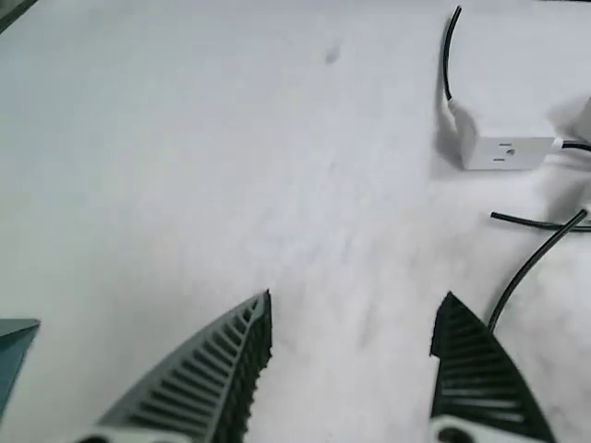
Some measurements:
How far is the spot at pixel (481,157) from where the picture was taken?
0.225 m.
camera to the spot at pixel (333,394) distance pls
0.181 m.
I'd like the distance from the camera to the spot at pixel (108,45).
0.319 m.
